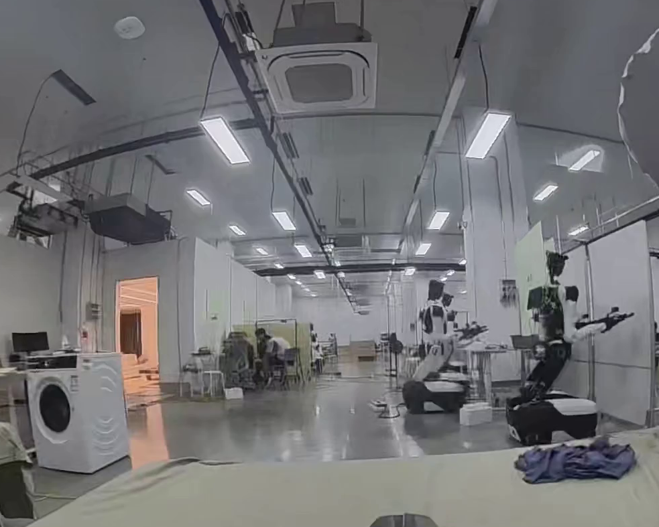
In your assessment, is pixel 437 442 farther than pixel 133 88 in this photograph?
No

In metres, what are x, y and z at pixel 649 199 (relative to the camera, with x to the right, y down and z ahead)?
(6.927, -1.909, 6.483)

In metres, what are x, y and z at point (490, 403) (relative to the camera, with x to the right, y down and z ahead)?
(1.693, 1.451, 3.569)

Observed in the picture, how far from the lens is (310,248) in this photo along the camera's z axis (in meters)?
8.829

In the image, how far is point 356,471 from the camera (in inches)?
38.03

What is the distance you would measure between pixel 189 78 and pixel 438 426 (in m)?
6.144

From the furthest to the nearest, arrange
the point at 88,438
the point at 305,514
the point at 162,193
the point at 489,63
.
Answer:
1. the point at 162,193
2. the point at 489,63
3. the point at 88,438
4. the point at 305,514

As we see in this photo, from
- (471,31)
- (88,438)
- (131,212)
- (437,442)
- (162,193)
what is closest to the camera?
(88,438)

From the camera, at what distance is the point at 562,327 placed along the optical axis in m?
2.462

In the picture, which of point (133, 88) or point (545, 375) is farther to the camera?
point (133, 88)

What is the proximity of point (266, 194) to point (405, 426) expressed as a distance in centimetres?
626.6

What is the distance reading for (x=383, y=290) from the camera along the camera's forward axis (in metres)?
8.103

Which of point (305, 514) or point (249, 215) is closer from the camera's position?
point (305, 514)

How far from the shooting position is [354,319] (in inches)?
316.46

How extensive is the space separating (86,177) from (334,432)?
707.9cm

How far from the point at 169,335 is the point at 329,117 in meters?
5.157

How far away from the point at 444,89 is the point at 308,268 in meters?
4.523

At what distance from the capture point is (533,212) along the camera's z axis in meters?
8.152

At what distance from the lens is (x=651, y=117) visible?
119.8 cm

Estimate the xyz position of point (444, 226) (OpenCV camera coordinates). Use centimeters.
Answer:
(244.0, -85.3, 800.5)

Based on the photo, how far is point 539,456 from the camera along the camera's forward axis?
2.646 ft

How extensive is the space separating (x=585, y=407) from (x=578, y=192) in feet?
24.186

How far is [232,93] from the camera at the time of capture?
5.893m
